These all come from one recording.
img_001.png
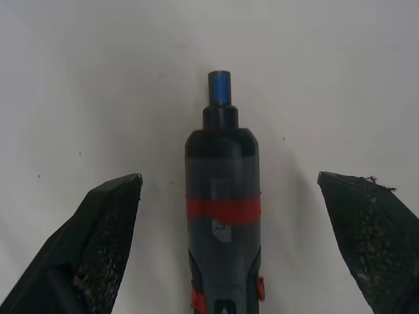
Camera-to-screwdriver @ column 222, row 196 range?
100 millimetres

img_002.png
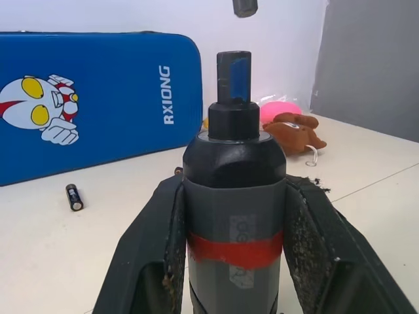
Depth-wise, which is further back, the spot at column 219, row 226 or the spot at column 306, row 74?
the spot at column 306, row 74

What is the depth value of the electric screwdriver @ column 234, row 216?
77 millimetres

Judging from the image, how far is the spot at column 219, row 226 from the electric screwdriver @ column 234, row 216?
6 millimetres

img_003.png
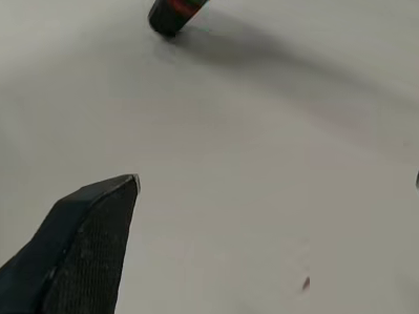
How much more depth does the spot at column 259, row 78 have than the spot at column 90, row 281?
233 millimetres

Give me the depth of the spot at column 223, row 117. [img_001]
109 millimetres

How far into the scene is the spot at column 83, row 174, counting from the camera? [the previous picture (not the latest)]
374 millimetres

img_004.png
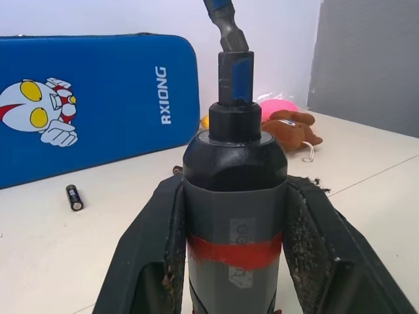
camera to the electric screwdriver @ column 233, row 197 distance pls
76 millimetres

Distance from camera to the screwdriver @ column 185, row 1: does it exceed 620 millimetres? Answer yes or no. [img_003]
no

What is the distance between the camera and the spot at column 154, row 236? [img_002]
65 millimetres

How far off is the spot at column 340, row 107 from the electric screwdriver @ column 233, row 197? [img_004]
759 millimetres

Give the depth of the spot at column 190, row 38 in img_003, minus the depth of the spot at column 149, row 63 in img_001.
238 millimetres

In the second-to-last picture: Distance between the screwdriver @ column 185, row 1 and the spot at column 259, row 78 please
84 millimetres

